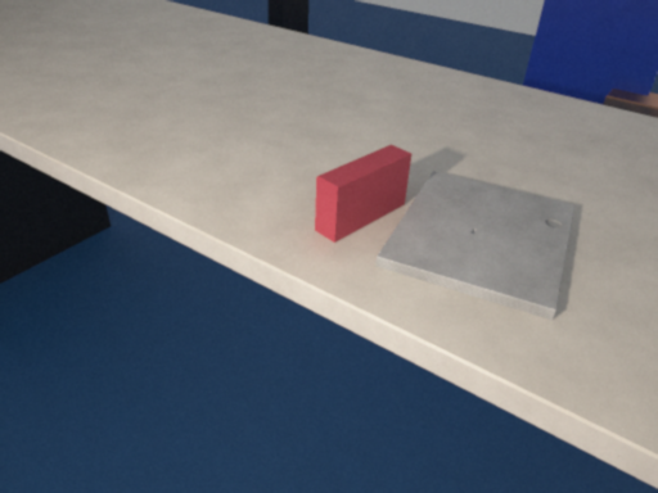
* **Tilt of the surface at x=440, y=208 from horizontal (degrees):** 0
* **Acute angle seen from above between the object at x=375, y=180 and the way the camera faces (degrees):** 44
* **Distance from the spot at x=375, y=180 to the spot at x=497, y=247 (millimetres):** 137
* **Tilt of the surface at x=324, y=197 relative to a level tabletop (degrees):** 90
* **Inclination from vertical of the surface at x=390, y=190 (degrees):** 0
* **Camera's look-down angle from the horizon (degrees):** 36
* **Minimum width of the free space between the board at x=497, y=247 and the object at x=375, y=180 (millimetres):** 10
